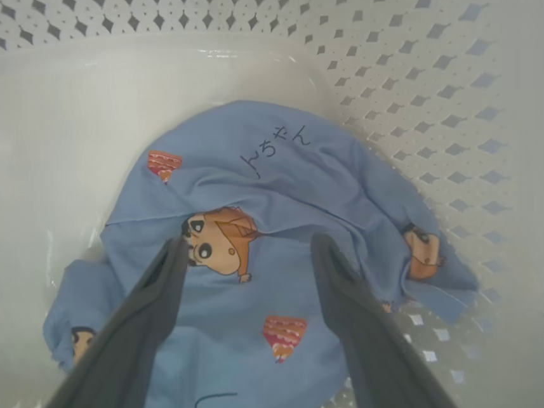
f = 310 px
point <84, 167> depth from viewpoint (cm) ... 16
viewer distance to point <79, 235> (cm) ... 16
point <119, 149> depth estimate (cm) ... 17
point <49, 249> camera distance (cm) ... 16
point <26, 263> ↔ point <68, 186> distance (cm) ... 5
